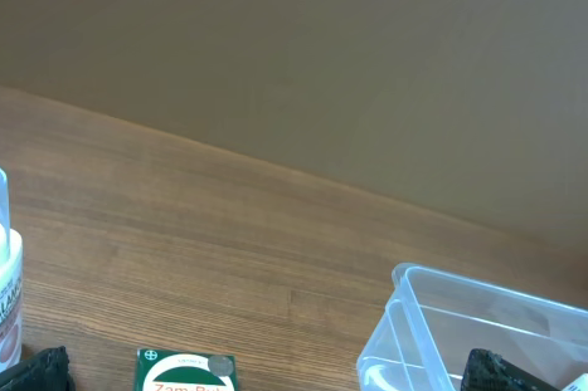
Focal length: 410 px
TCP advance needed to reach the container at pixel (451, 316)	181 mm
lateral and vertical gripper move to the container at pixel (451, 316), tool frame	141 mm to the right, 130 mm down
